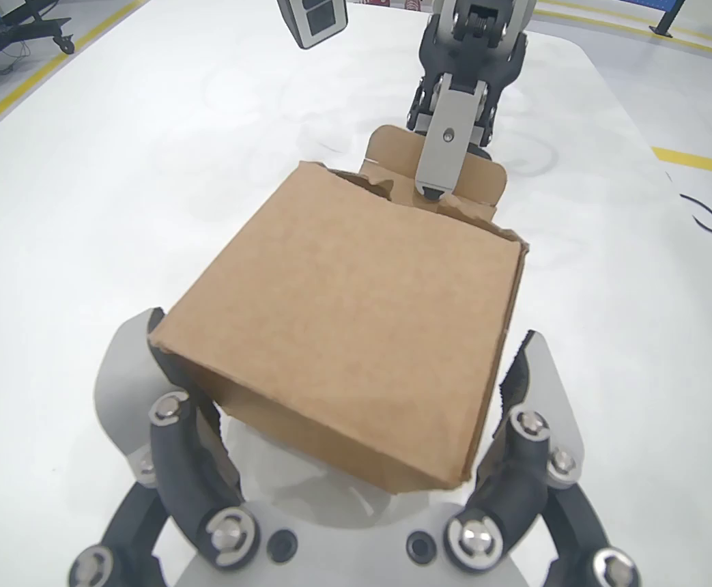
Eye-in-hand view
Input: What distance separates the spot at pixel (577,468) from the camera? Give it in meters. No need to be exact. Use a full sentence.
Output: Seen from the camera, the spot at pixel (577,468) lies at a depth of 0.07m.
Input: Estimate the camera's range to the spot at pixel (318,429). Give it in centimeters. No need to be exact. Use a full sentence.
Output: The range from the camera to the spot at pixel (318,429) is 8cm.
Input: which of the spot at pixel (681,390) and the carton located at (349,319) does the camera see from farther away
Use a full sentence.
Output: Between the spot at pixel (681,390) and the carton located at (349,319), the one lying at greater depth is the spot at pixel (681,390).
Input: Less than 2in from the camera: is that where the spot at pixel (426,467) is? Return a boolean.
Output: False
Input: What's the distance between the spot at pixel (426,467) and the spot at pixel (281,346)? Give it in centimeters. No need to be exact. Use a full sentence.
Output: A straight line from the spot at pixel (426,467) to the spot at pixel (281,346) would be 5cm long.
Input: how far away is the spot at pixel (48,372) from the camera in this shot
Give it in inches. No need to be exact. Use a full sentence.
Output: The estimated depth of the spot at pixel (48,372) from the camera is 6in.
